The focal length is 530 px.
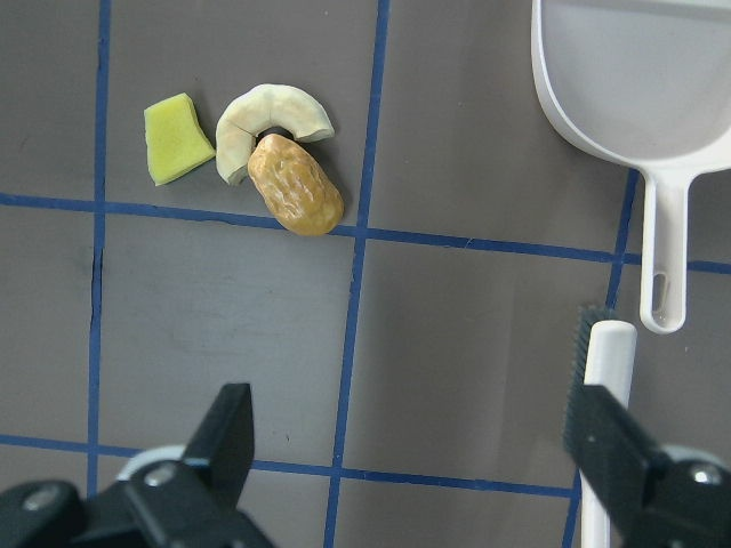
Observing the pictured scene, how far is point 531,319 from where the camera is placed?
492 mm

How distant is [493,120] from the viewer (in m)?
0.47

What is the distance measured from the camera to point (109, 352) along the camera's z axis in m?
0.49

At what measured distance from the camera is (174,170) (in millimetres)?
443

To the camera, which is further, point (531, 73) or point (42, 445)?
point (42, 445)

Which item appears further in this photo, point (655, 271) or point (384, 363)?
point (384, 363)

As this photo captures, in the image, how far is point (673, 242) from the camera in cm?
40.6

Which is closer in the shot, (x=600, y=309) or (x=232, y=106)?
(x=232, y=106)

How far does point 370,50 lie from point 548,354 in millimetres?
319

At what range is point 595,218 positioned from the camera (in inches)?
19.17

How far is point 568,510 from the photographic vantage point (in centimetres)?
50.3

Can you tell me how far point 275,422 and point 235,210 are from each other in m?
0.20

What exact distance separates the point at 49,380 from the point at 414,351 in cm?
34.4

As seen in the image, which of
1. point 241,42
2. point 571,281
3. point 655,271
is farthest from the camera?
point 571,281

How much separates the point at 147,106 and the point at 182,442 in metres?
0.31

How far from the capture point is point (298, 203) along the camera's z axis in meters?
0.42

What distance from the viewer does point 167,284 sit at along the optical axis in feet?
1.60

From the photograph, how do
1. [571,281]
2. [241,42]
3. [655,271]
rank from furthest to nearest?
[571,281] > [241,42] > [655,271]

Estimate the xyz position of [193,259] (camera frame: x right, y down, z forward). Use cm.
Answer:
(-16.3, -1.2, 48.5)

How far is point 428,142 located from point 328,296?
16.6 centimetres

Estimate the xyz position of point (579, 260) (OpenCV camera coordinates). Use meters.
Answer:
(0.194, -0.011, 0.489)

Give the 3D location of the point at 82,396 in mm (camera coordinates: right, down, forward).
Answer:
(-271, 117, 497)

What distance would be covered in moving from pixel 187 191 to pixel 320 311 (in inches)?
6.34
